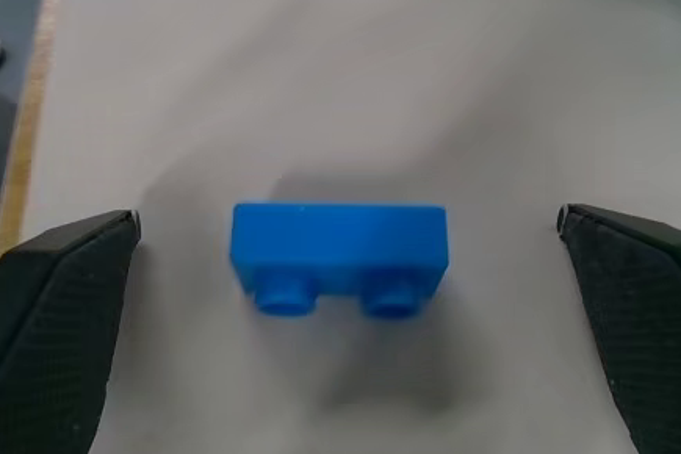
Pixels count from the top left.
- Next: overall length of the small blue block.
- 0.030 meters.
